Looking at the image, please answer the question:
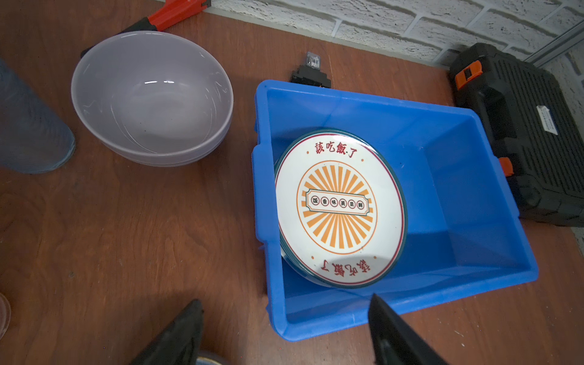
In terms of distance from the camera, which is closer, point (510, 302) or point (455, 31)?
point (510, 302)

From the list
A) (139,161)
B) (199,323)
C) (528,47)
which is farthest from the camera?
(528,47)

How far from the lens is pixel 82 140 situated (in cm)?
25.4

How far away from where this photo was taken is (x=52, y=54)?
10.71 inches

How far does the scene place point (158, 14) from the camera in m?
0.316

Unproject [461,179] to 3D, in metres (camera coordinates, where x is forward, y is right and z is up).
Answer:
(0.349, 0.298, 0.018)

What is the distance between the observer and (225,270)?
0.255 m

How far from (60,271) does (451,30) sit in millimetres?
808

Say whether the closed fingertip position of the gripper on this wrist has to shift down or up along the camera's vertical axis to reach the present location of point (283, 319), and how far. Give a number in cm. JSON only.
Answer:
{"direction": "down", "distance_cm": 4.8}

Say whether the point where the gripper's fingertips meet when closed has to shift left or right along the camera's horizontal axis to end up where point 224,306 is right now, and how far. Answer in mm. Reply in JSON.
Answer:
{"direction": "left", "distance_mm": 74}

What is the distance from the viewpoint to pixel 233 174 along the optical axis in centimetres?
29.4

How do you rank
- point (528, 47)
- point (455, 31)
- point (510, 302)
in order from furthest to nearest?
point (528, 47) > point (455, 31) > point (510, 302)

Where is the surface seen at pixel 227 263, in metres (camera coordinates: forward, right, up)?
(0.259, -0.074, -0.086)

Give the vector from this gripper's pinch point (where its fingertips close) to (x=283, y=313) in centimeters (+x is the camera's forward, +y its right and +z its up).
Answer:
(7.5, -0.2, -4.4)

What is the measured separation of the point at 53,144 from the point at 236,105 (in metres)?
0.215

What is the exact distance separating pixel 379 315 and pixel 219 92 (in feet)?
0.925

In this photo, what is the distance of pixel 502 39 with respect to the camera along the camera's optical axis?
0.520 metres

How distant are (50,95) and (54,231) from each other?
167mm

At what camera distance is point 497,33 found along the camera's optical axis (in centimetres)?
50.7

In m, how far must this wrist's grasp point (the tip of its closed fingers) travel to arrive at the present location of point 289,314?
0.114

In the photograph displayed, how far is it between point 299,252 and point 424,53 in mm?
608

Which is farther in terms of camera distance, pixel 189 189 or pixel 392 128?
pixel 392 128

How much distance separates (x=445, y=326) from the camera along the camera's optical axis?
1.062 ft

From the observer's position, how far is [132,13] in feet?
1.056

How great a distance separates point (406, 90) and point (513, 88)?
0.216 m

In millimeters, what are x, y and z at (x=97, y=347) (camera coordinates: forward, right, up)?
(204, -190, -146)

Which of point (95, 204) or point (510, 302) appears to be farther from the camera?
point (510, 302)
